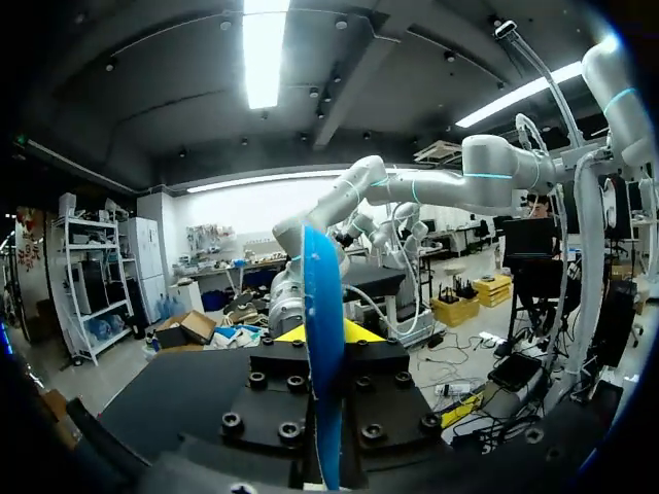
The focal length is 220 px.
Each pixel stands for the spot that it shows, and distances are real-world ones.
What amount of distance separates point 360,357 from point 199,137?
4.678m

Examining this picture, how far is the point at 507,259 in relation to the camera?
44.42 inches

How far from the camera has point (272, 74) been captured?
140.0cm

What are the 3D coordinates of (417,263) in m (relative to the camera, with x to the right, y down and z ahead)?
(0.778, 0.202, 1.868)

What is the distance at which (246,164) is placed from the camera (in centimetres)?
405.5

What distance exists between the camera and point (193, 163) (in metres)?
3.782

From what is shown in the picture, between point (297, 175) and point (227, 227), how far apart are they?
6.408ft

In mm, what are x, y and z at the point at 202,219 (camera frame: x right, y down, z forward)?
(-2933, -500, 4309)

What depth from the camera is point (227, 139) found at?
12.351 feet

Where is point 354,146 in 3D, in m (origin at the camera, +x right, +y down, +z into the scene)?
(0.519, -2.153, 4.588)

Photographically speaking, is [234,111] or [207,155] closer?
[234,111]

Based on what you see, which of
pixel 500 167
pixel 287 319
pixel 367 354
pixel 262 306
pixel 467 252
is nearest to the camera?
pixel 367 354

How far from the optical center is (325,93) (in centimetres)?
282.8

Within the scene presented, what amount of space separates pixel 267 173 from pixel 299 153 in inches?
30.94

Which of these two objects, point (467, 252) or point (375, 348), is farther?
point (467, 252)

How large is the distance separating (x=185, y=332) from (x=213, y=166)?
3.894m

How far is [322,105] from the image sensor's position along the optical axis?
3116mm

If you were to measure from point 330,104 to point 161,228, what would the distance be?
13.169 ft

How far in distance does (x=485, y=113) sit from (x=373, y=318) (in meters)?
3.194

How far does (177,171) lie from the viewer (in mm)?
3690

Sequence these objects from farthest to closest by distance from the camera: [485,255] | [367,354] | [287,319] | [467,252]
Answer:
[467,252]
[485,255]
[287,319]
[367,354]

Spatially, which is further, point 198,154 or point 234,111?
point 198,154

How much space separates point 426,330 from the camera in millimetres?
1668
